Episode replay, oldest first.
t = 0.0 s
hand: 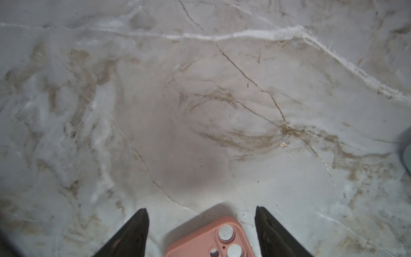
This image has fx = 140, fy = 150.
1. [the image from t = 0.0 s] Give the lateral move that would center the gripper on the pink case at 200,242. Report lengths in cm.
left: 0.1
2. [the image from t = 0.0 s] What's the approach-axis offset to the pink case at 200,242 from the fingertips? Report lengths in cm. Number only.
1.4
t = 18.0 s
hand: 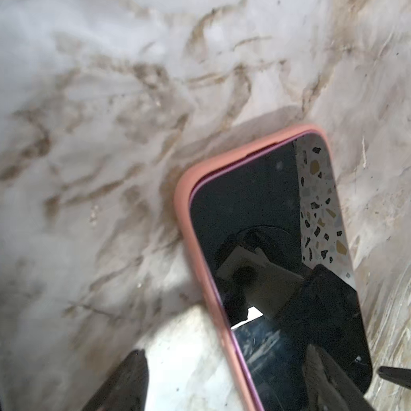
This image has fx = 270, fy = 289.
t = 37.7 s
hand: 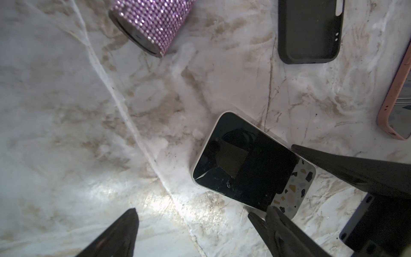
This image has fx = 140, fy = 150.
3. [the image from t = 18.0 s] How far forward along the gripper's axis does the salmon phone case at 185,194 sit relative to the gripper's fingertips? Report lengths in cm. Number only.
2.5
